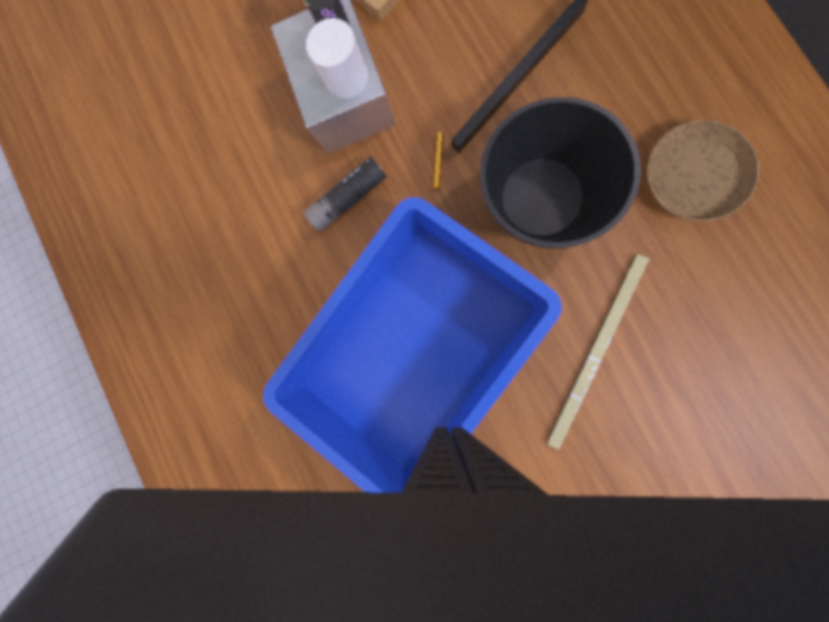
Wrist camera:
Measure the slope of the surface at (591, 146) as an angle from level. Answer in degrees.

74°.

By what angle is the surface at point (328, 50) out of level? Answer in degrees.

0°.

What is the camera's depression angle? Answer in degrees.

84°.

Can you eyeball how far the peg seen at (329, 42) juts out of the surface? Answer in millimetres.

44 mm.

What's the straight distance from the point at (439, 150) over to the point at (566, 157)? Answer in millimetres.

96 mm.

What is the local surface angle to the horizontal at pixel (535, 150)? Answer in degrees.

70°.

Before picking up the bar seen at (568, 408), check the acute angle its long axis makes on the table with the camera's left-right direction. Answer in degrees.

65°.

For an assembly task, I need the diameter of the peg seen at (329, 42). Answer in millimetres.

31 mm.

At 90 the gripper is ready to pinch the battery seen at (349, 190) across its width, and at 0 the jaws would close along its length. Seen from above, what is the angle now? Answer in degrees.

40°.

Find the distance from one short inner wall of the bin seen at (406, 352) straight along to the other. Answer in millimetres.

158 mm.

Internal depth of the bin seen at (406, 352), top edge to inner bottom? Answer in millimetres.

63 mm.

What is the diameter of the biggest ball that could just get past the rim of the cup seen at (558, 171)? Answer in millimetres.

91 mm.

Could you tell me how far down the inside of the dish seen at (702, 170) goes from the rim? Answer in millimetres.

13 mm.

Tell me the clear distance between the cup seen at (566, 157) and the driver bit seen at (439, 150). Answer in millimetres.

44 mm.

